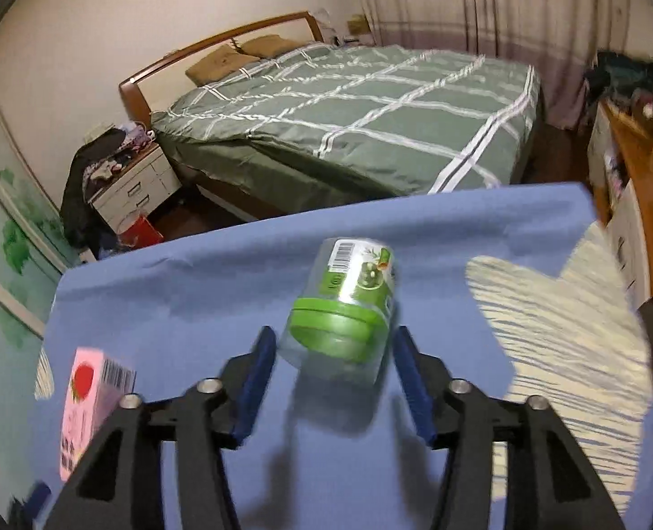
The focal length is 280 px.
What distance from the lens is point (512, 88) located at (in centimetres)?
83.9

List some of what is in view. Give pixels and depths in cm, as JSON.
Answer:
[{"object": "green-lidded jar", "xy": [342, 317], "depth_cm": 11.5}]

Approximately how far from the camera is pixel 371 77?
106.9cm

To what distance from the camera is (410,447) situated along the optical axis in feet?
0.39

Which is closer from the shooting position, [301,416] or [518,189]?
[301,416]

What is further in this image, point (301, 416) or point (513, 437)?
point (301, 416)

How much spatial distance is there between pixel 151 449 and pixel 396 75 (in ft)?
4.66

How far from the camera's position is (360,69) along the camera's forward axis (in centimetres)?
121.3

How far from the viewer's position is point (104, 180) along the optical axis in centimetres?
122.2

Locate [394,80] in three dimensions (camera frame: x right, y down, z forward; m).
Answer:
(0.294, -0.815, 0.997)

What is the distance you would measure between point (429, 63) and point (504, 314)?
1604mm

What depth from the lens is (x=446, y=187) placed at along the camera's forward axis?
0.47m

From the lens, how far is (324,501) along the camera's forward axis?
10.7 centimetres

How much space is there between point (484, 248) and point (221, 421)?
18.7 cm

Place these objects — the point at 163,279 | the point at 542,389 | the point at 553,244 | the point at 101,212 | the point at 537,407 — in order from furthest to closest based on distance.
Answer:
the point at 101,212
the point at 163,279
the point at 553,244
the point at 542,389
the point at 537,407

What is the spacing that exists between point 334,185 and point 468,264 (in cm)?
52.8

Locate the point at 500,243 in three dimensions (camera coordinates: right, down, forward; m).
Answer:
(0.125, -0.015, 0.171)

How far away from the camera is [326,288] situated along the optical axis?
0.413 feet
